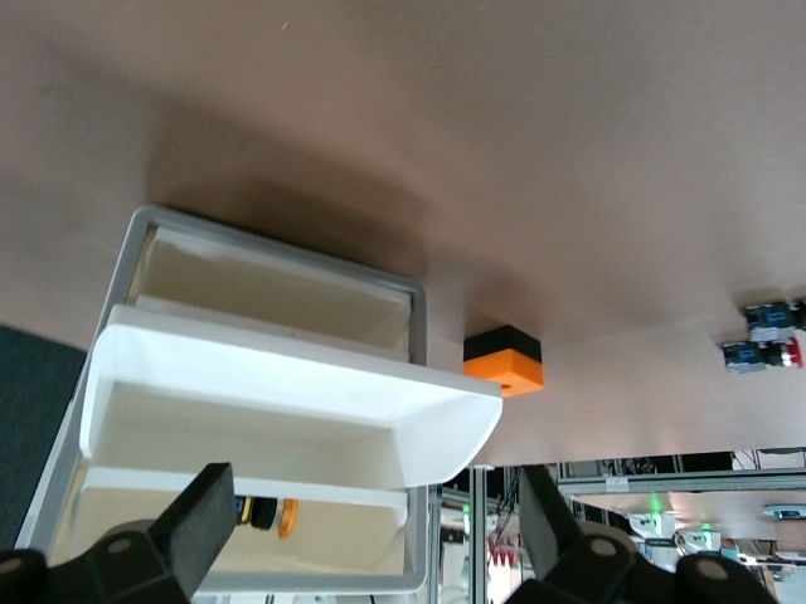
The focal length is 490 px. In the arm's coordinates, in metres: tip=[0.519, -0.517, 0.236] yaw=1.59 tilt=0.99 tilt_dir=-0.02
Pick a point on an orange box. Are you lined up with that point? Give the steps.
Orange box: at (505, 361)
Spot straight below the gripper: (409, 43)
Gap right in the image ≈ 0.116 m
Gap up in the image ≈ -0.377 m
Image right, in the arm's axes = (cos(yaw), sin(yaw)) = (cos(1.59), sin(1.59)) = (-0.019, 1.000)
Image up, in the arm's axes = (-sin(yaw), cos(yaw)) = (-1.000, -0.019)
Move = gap right × image right + gap up × image up = 0.116 × (-0.019, 1.000) + (-0.377) × (-1.000, -0.019) = (0.375, 0.123) m
Goal = tip + move = (0.519, -0.517) + (0.375, 0.123) = (0.894, -0.394) m
Length of the move = √(0.375² + 0.123²) = 0.395 m
Lined up (within 0.02 m)? 0.395 ≥ 0.02, so no
